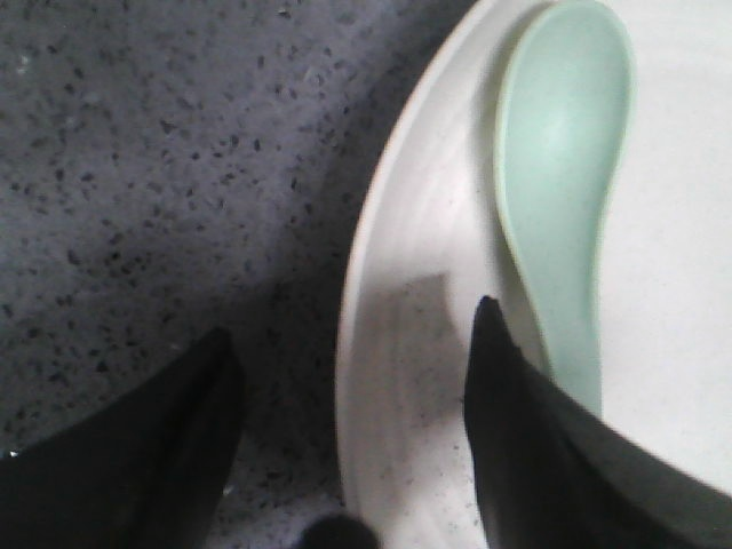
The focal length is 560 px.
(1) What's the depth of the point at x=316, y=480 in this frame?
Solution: 0.137 m
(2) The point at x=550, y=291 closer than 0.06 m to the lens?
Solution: no
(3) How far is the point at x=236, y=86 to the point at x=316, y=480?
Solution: 0.096 m
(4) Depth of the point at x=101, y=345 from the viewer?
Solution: 0.122 m
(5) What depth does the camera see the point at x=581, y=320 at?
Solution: 0.140 m
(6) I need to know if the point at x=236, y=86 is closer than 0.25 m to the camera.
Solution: yes
